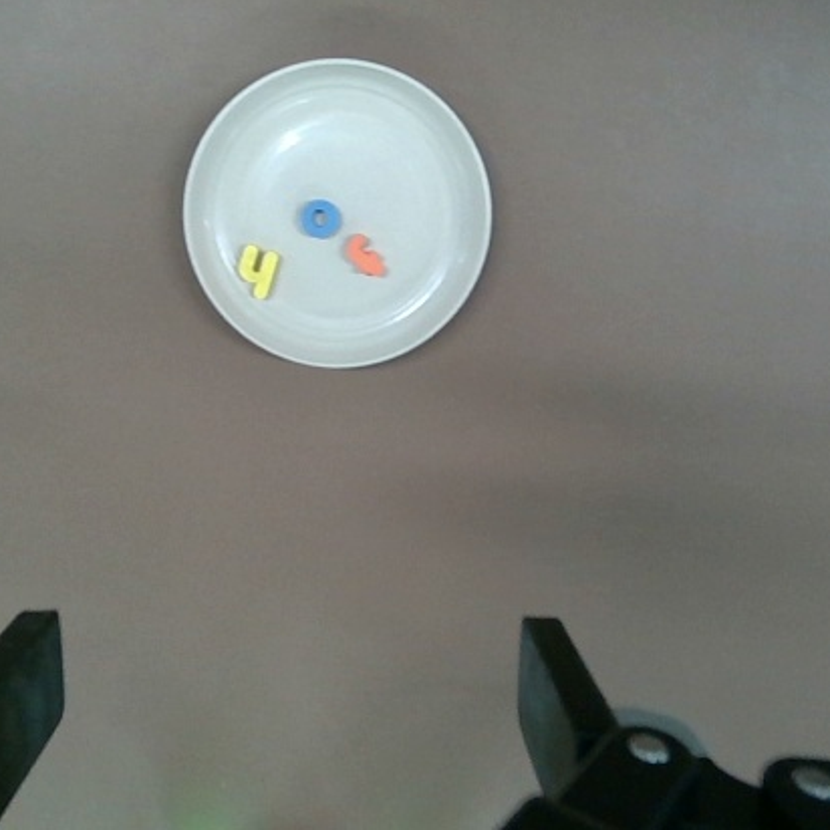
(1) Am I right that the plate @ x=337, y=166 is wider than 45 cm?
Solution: no
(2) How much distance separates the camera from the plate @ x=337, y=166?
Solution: The camera is 51.5 cm from the plate @ x=337, y=166.
